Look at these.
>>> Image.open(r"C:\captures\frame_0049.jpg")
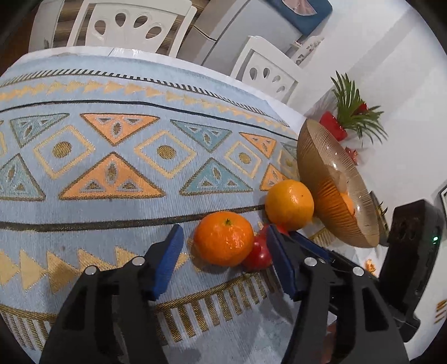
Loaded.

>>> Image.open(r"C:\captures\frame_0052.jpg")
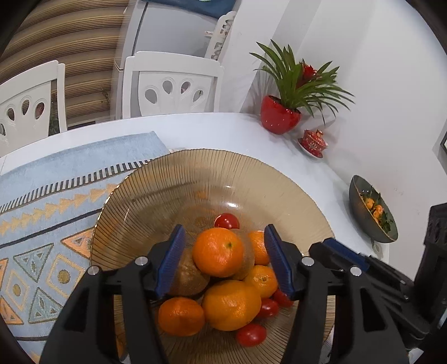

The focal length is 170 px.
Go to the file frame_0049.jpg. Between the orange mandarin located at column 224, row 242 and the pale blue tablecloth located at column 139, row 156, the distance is 10 centimeters.
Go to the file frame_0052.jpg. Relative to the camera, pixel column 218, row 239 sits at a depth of 13 centimeters.
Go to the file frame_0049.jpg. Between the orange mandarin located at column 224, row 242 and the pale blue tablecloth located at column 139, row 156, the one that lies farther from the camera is the pale blue tablecloth.
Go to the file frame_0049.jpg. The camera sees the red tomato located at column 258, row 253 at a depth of 13 centimeters.
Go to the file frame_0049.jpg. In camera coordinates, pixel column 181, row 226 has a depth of 13 centimeters.
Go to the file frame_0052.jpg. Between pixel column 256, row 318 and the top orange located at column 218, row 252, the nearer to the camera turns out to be the top orange located at column 218, row 252.
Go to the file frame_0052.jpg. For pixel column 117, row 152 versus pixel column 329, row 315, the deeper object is pixel column 117, row 152.
